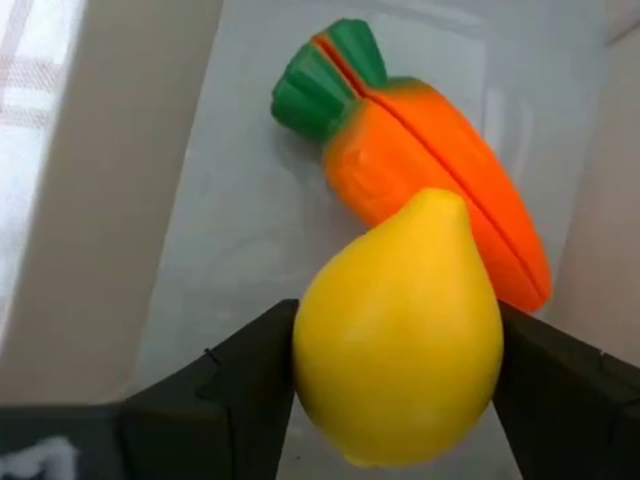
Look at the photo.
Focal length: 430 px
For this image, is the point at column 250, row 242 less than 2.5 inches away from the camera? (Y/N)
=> N.
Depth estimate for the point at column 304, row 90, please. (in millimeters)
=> Around 107 millimeters.
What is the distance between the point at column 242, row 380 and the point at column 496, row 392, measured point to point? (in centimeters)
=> I get 5.6 centimeters.
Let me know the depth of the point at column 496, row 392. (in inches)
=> Maybe 3.5 inches.
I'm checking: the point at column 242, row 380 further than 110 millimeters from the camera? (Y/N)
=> N.
